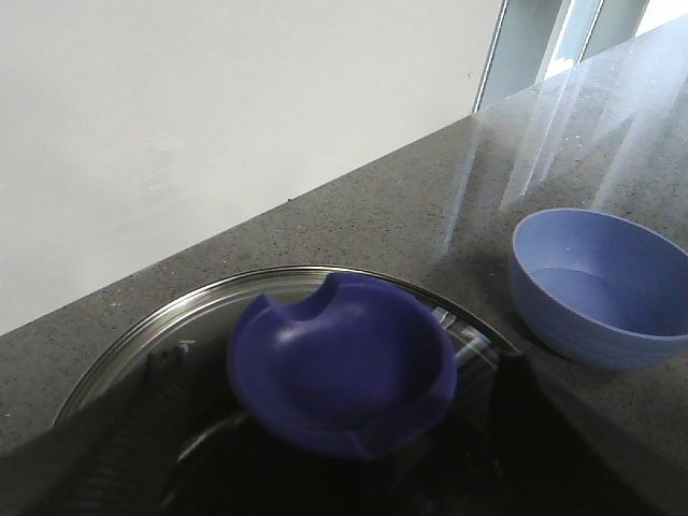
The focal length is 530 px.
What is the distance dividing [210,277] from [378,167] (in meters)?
0.256

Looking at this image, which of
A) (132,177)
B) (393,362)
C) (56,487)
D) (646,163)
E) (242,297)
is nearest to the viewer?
(56,487)

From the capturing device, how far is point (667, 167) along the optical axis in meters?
0.690

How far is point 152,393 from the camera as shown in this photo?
0.089 meters

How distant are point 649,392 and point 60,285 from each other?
0.432 metres

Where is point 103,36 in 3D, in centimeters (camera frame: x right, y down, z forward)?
(-14.2, -11.9, 31.6)

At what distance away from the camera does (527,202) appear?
58.2cm

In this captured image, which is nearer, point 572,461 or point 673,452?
point 572,461

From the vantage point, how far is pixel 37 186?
33.0cm

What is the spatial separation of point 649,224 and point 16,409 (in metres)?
0.598

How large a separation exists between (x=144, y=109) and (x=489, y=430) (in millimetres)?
327

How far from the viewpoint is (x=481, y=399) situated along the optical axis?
19.7cm

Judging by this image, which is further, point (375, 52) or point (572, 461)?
point (375, 52)

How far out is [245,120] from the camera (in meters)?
0.432

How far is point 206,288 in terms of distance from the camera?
0.214 meters

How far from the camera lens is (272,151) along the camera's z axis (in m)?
0.474

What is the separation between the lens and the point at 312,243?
18.98 inches

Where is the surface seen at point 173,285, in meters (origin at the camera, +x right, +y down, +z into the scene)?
(-0.134, 0.038, 0.417)

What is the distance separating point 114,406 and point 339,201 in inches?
18.19

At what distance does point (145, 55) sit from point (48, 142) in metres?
0.080

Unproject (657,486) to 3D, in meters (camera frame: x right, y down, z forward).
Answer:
(0.039, 0.031, 0.066)

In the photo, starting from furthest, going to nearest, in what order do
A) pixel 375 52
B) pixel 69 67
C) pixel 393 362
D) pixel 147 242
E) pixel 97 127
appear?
1. pixel 375 52
2. pixel 147 242
3. pixel 97 127
4. pixel 69 67
5. pixel 393 362
